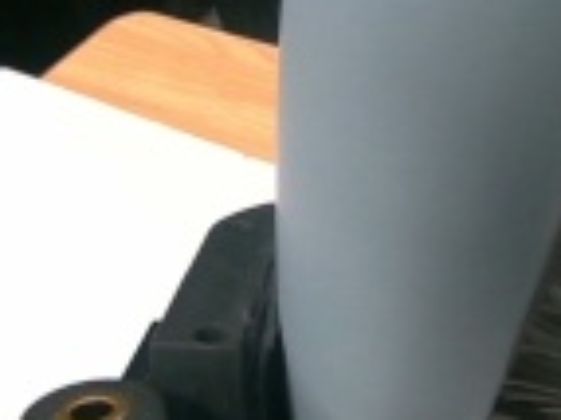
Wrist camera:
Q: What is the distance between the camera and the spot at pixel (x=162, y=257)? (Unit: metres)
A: Around 0.397 metres.
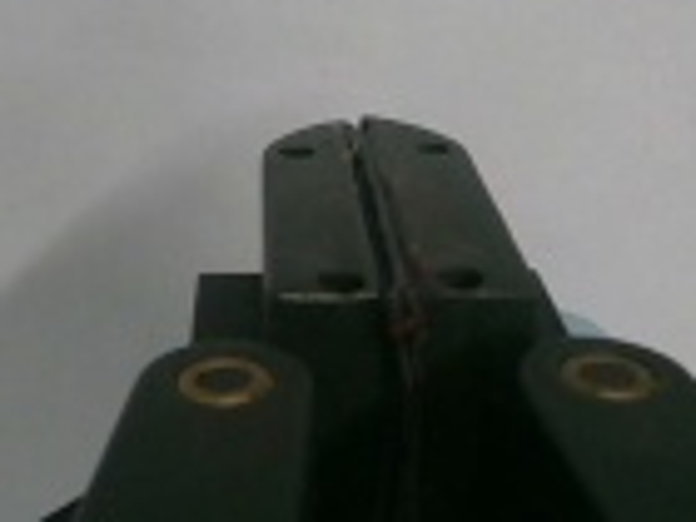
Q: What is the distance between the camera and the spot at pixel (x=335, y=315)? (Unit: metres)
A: Around 0.083 metres.
